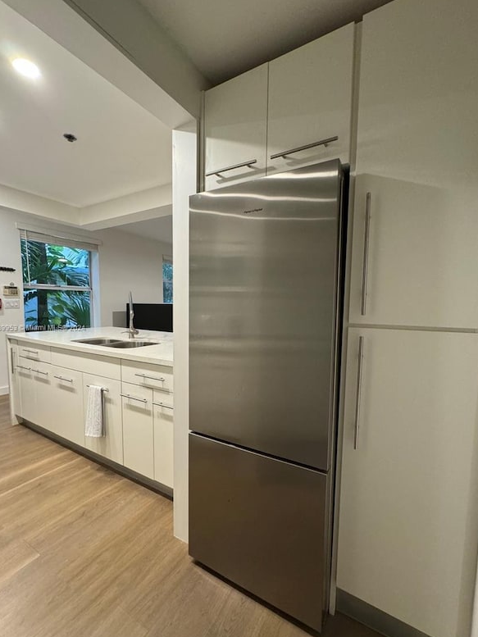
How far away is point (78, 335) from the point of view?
2861 millimetres

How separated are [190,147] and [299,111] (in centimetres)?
55

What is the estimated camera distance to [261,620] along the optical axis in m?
1.15

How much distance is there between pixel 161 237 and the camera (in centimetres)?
588

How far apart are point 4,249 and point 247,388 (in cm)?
431

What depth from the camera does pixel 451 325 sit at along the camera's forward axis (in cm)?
95

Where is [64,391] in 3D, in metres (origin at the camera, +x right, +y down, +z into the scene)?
(-1.46, 0.62, 2.40)

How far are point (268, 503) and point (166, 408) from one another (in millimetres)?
835

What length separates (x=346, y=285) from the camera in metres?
1.10

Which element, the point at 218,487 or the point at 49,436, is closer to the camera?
the point at 218,487

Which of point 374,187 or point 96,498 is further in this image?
point 96,498

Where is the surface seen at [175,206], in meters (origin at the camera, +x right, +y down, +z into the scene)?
(-0.32, -0.57, 1.49)

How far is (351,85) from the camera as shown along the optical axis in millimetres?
1076

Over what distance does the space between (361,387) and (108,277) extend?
5.04 meters

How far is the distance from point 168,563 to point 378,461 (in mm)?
1173

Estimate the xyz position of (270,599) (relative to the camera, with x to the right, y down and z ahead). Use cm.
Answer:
(13, 118, 116)

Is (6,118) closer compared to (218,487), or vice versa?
(218,487)

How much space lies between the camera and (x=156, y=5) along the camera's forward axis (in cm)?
115

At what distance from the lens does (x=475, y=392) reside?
92 centimetres

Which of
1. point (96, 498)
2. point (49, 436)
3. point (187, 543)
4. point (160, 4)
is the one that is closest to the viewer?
point (160, 4)

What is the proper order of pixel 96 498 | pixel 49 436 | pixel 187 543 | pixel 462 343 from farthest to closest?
pixel 49 436, pixel 96 498, pixel 187 543, pixel 462 343

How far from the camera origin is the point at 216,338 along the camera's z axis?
127 cm

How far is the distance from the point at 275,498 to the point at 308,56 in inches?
68.4
